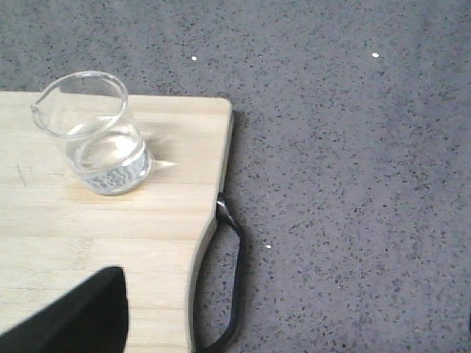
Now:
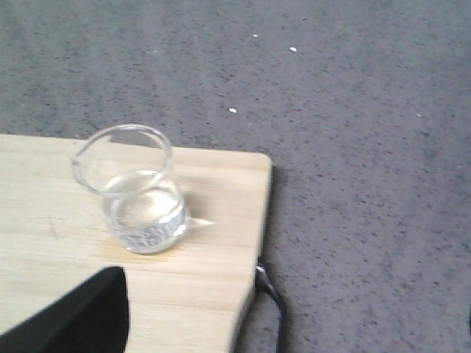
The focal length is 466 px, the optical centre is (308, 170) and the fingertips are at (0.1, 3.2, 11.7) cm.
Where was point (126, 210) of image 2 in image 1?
[90, 155]
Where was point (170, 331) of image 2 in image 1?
[137, 261]
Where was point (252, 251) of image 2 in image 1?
[213, 187]
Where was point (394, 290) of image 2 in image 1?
[346, 214]
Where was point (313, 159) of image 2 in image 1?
[273, 102]
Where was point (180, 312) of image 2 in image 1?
[145, 244]
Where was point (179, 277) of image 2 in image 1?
[143, 213]
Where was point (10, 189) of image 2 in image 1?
out of view
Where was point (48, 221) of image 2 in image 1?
[16, 170]
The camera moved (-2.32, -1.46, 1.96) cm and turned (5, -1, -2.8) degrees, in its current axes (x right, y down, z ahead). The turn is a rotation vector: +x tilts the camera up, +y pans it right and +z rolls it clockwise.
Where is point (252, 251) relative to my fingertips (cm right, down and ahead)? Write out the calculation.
Match in image 1: (213, 187)
Lens distortion: small
With the camera's turn undone = (213, 187) rotated by (-5, 1, 2.8) degrees = (219, 223)
Parallax in x = 219 − 252 = -33 px
Pixels from centre = 219 − 308 = -89 px
Depth = (focal length × move right − pixels from centre × move ahead) / parallax = (466 × (-2.32) − (-89) × 1.96) / (-33) = (-1081.12 − (-174.44)) / (-33) = -906.68 / (-33) = 27.5 cm
Right of the camera = (x − centre x) × depth / focal length = (252 − 308) × 27.5 / 466 = -3.3 cm
Down from the camera = (y − centre y) × depth / focal length = (251 − 170) × 27.5 / 466 = 4.8 cm
From the fingertips = (right, down, depth) − fingertips = (-3.3, 4.8, 27.5) − (0.1, 3.2, 11.7) = (-3.4, 1.6, 15.8) cm
Between the fingers? no
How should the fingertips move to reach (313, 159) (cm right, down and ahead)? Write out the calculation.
Match in image 1: (273, 102)
Lens distortion: small
With the camera's turn undone = (273, 102) rotated by (-5, 1, 2.8) degrees = (284, 142)
Parallax in x = 284 − 313 = -29 px
Pixels from centre = 284 − 308 = -24 px
Depth = (focal length × move right − pixels from centre × move ahead) / parallax = (466 × (-2.32) − (-24) × 1.96) / (-29) = (-1081.12 − (-47.04)) / (-29) = -1034.08 / (-29) = 35.7 cm
Right of the camera = (x − centre x) × depth / focal length = (313 − 308) × 35.7 / 466 = 0.4 cm
Down from the camera = (y − centre y) × depth / focal length = (159 − 170) × 35.7 / 466 = -0.8 cm
From the fingertips = (right, down, depth) − fingertips = (0.4, -0.8, 35.7) − (0.1, 3.2, 11.7) = (0.3, -4.0, 24.0) cm
Between the fingers? no
